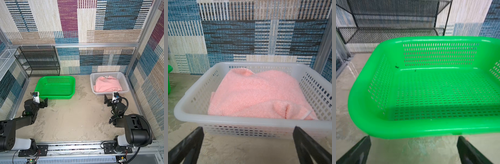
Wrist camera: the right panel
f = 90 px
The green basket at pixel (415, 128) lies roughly 7 mm from the fingertips.
